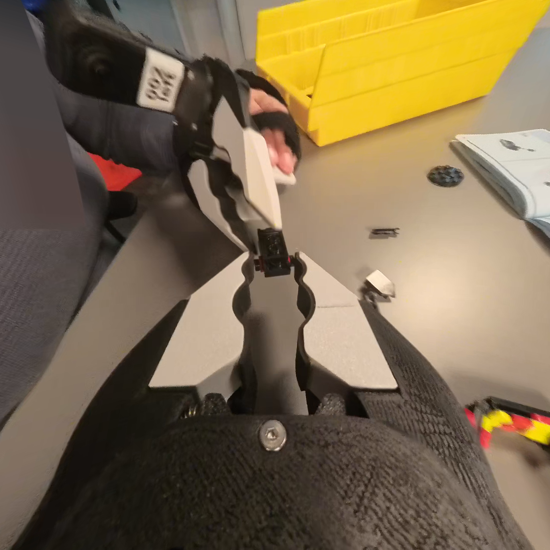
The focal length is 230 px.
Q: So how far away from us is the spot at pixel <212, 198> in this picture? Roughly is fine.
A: 17 cm
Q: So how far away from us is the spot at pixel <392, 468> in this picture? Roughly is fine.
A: 5 cm
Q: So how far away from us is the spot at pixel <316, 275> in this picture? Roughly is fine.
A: 11 cm
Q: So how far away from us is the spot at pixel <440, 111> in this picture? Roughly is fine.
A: 32 cm
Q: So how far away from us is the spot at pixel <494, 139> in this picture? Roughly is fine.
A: 26 cm
